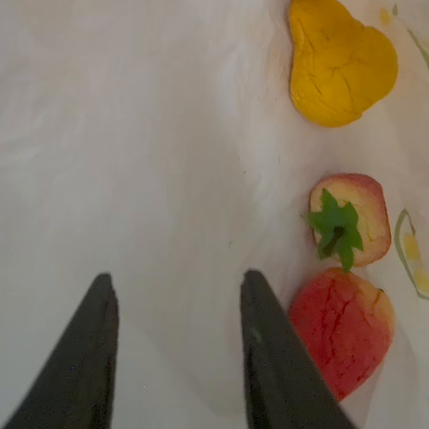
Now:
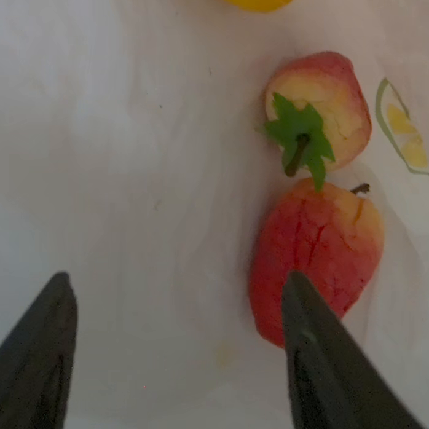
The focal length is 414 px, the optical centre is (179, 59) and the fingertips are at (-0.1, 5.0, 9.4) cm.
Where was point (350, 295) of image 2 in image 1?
[363, 368]
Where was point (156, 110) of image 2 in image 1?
[241, 173]
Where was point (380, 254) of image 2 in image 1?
[389, 342]
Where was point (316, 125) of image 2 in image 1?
[352, 221]
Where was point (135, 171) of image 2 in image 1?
[220, 213]
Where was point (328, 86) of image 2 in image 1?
[364, 195]
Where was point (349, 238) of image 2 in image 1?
[368, 315]
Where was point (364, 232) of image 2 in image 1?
[380, 314]
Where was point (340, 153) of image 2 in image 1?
[366, 250]
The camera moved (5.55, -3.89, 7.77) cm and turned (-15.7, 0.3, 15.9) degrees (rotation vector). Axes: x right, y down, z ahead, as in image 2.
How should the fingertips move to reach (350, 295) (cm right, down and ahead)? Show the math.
Same point in image 1: (363, 368)
Lens distortion: small
Without the rotation = (363, 368) rotated by (15.7, -0.3, -15.9) degrees = (390, 168)
Disparity in y = 168 - 295 = -127 px
Pixels from centre = 168 - 59 = 109 px
Depth = (focal length * move down - pixels from centre * move ahead) / disparity = (414 * (-3.89) - 109 * 7.77) / (-127) = (-1610.46 - 846.93) / (-127) = -2457.39 / (-127) = 19.3 cm
Right of the camera: about 8.0 cm
Down from the camera: about 10.3 cm
Offset = (right, down, depth) - fingertips = (8.0, 10.3, 19.3) - (-0.1, 5.0, 9.4) = (8.1, 5.3, 9.9) cm
Between the fingers? no
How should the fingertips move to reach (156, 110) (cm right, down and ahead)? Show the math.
Same point in image 1: (241, 173)
Lens distortion: small
Without the rotation = (241, 173) rotated by (15.7, -0.3, -15.9) degrees = (250, 38)
Disparity in x = 250 - 156 = 94 px
Pixels from centre = 250 - 179 = 71 px
Depth = (focal length * move right - pixels from centre * move ahead) / disparity = (414 * 5.55 - 71 * 7.77) / 94 = (2297.7 - 551.67) / 94 = 1746.03 / 94 = 18.6 cm
Right of the camera: about -1.0 cm
Down from the camera: about 2.1 cm
Offset = (right, down, depth) - fingertips = (-1.0, 2.1, 18.6) - (-0.1, 5.0, 9.4) = (-0.9, -2.9, 9.2) cm
Between the fingers? no
